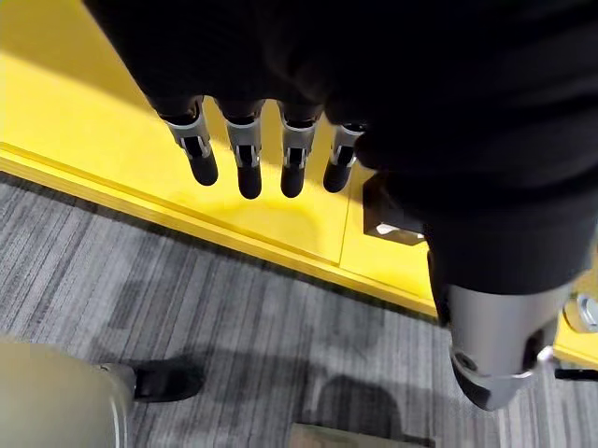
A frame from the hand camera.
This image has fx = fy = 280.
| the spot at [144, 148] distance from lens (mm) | 374 |
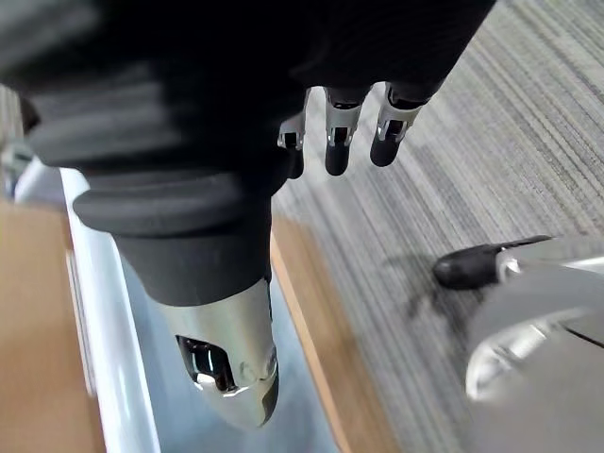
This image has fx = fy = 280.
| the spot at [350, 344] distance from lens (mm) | 612 |
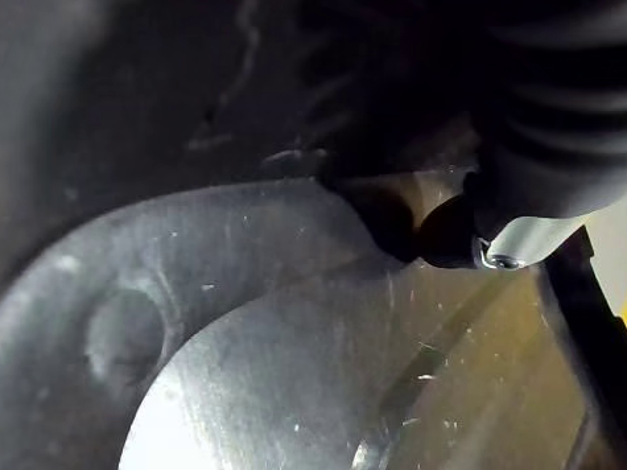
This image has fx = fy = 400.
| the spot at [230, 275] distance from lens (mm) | 87 |
